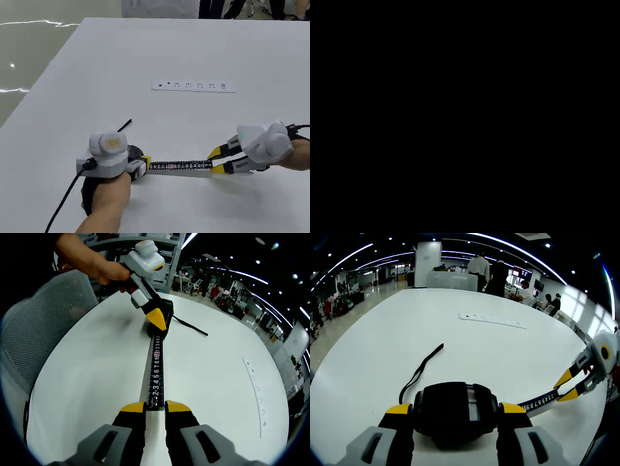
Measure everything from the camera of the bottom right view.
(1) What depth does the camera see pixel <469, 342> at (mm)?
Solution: 267
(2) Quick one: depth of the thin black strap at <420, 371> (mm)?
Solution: 177
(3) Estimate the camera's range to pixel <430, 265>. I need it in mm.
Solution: 3969
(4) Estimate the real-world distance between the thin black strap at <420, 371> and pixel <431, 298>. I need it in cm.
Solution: 49.4
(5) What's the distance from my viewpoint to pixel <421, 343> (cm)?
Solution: 23.7
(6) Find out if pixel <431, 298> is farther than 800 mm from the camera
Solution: nope
